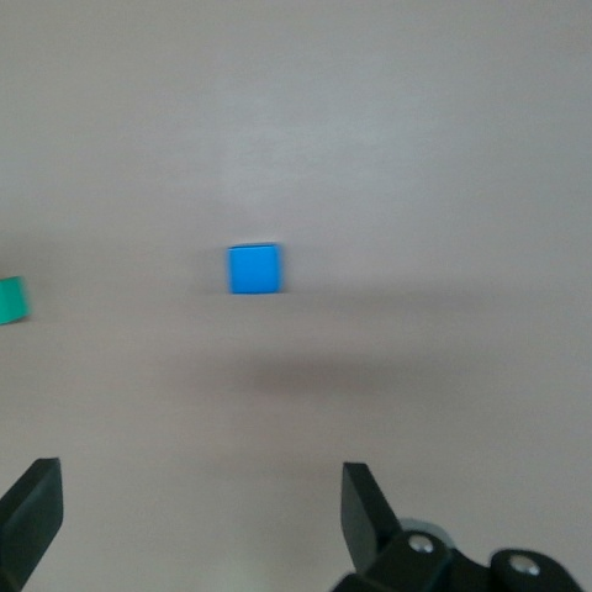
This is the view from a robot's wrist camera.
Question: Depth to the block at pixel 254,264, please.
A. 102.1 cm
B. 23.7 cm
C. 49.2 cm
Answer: C. 49.2 cm

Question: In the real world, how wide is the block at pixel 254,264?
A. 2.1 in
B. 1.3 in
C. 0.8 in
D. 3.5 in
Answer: A. 2.1 in

